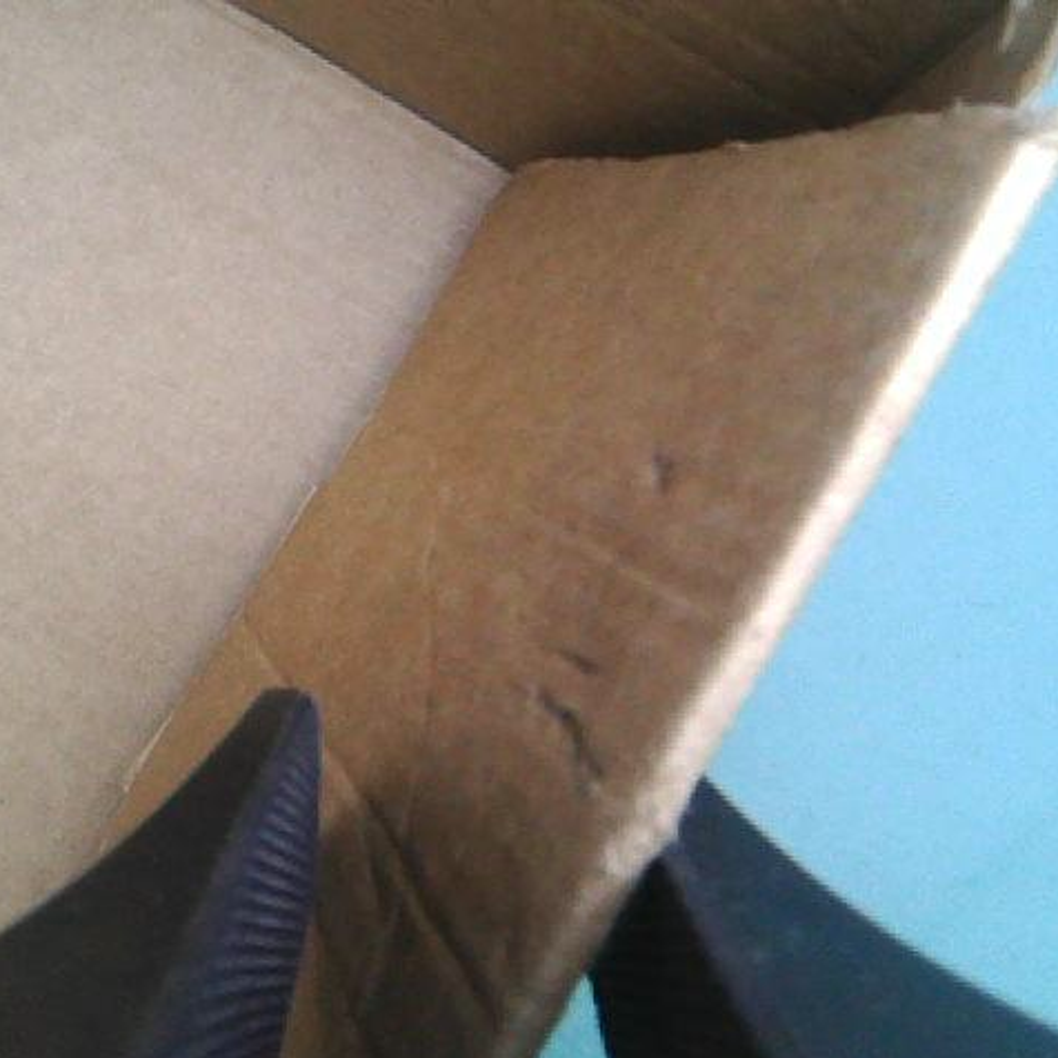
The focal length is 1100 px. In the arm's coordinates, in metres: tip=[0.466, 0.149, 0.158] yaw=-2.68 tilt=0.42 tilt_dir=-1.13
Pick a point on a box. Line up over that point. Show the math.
Box: at (661, 445)
Going straight down, the gripper lands at: (447, 770)
Gap right in the image: about 0.020 m
Gap up in the image: about 0.035 m
Image right, in the arm's axes = (cos(yaw), sin(yaw)) = (cos(-2.68), sin(-2.68)) = (-0.895, -0.445)
Image up, in the arm's axes = (-sin(yaw), cos(yaw)) = (0.445, -0.895)
Move = gap right * image right + gap up * image up = 0.020 * (-0.895, -0.445) + 0.035 * (0.445, -0.895) = (-0.002, -0.040) m
Target = tip + move = (0.466, 0.149) + (-0.002, -0.040) = (0.464, 0.109) m
Distance to move = sqrt((-0.002)^2 + (-0.040)^2) = 0.040 m
Already lined up (within 0.02 m)? 0.040 >= 0.02, so no
